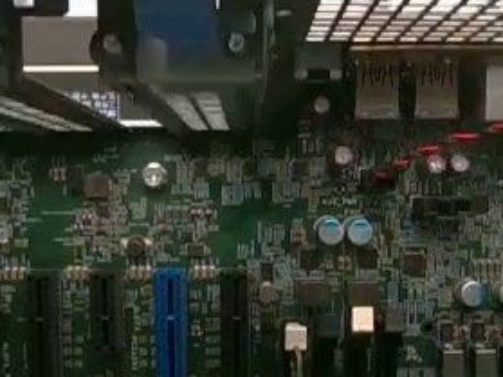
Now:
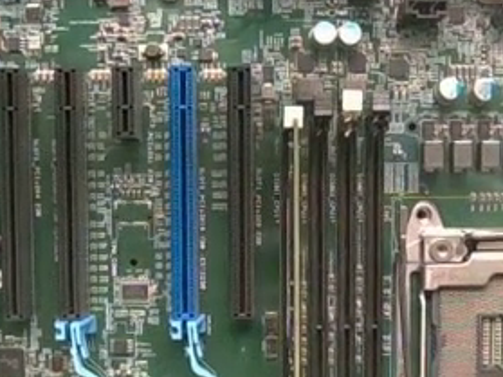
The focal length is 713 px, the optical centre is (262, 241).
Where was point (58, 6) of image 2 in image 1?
[28, 194]
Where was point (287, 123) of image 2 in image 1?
[289, 343]
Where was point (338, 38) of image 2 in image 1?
[346, 238]
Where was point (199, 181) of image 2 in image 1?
out of view
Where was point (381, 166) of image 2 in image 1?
out of view
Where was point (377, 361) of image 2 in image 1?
out of view
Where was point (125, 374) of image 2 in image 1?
out of view
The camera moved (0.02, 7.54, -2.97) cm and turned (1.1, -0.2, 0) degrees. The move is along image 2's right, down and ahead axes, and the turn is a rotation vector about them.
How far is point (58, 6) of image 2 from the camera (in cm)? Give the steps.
Match in image 1: (28, 194)
Lens distortion: small
Corrected for the turn = (28, 194) rotated by (-1.1, 0.2, 0) degrees = (31, 208)
Parallax in y = 208 − 6 = 202 px
Pixels from centre = 208 − 241 = -33 px
Depth = (focal length × move down − pixels from centre × move ahead) ÷ parallax = (713 × 7.54 − (-33) × (-2.97)) ÷ 202 = (5376.02 − 98.01) ÷ 202 = 5278.01 ÷ 202 = 26.1 cm
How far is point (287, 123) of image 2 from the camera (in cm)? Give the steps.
Match in image 1: (289, 343)
Lens distortion: small
Corrected for the turn = (289, 343) rotated by (-1.1, 0.2, 0) degrees = (292, 357)
Parallax in y = 357 − 123 = 234 px
Pixels from centre = 357 − 241 = 116 px
Depth = (focal length × move down − pixels from centre × move ahead) ÷ parallax = (713 × 7.54 − 116 × (-2.97)) ÷ 234 = (5376.02 − (-344.52)) ÷ 234 = 5720.54 ÷ 234 = 24.4 cm
